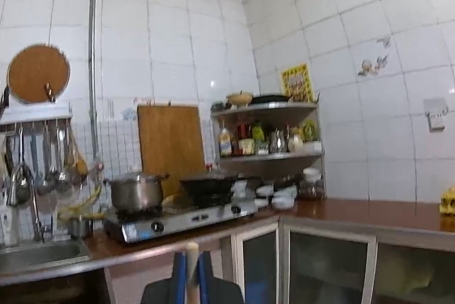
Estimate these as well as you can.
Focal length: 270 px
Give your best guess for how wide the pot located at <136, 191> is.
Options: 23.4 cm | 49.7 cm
23.4 cm
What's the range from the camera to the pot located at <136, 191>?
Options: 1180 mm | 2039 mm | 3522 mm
1180 mm
